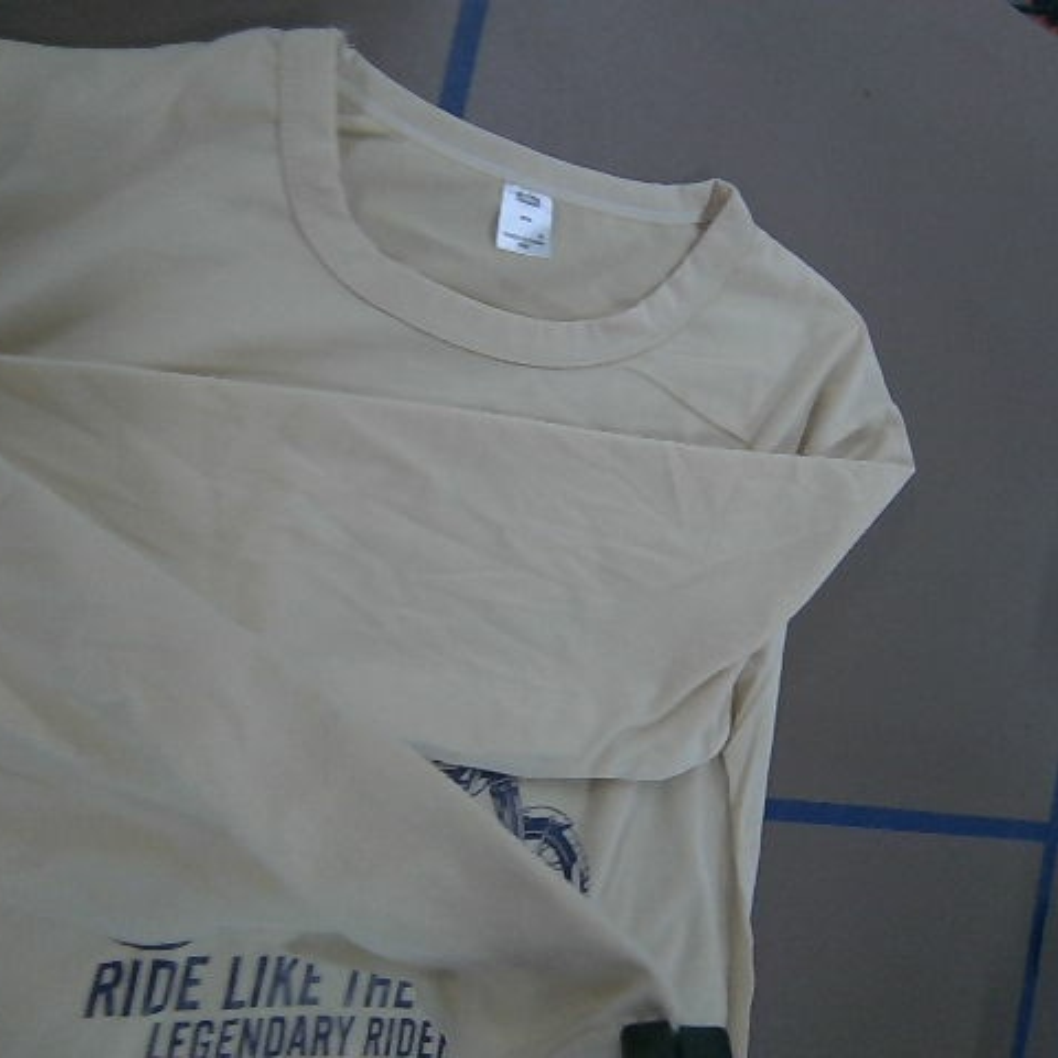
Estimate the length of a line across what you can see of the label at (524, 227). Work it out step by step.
Actual size ~ 2.4 cm
Endpoints: (521, 252), (531, 191)
Size in the image = sqrt((531 - 521)**2 + (252 - 191)**2) = 62 px
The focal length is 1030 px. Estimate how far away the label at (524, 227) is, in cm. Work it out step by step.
Distance = focal length * actual size / size in the image = 1030 * 2.4 / 62 = 39.9 cm
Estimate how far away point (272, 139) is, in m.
0.337
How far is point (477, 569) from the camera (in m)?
0.370
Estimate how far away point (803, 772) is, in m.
0.454
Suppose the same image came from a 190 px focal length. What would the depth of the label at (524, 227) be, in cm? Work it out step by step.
Distance = focal length * actual size / size in the image = 190 * 2.4 / 62 = 7.4 cm
